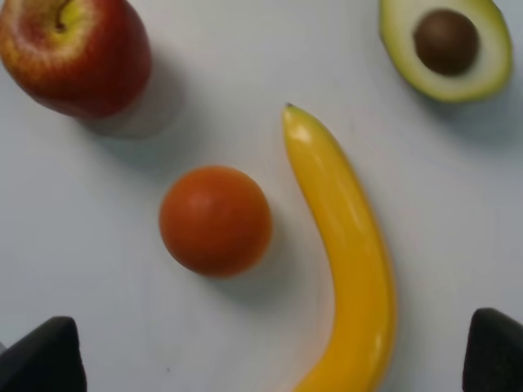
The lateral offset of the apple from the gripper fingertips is 9.8 centimetres to the left.
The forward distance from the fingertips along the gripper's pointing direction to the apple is 16.6 centimetres.
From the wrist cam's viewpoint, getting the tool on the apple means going up.
